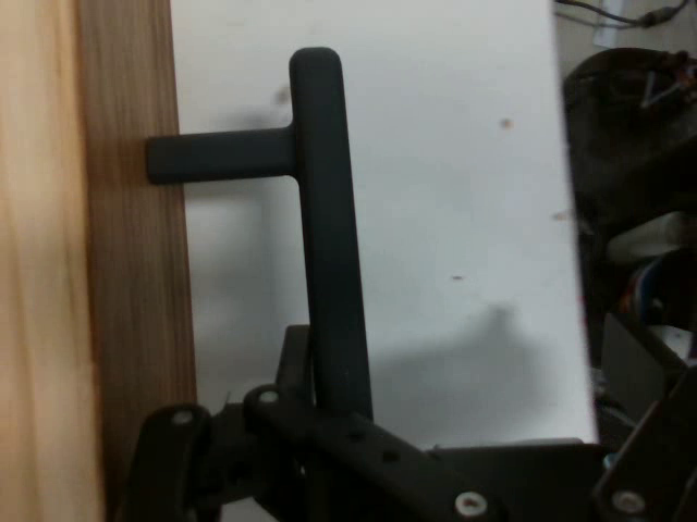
### Is pixel (389, 176) less than 7 in away from where the picture was taken? (Y/N)
N

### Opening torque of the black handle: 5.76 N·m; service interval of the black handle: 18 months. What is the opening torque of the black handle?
5.76 N·m

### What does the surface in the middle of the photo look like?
White and flat, with a few small marks

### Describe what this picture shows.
A black T-shaped handle sticks out from the edge of a piece of wood over a white surface, with black robot gripper parts along the bottom and dark clutter at the right.

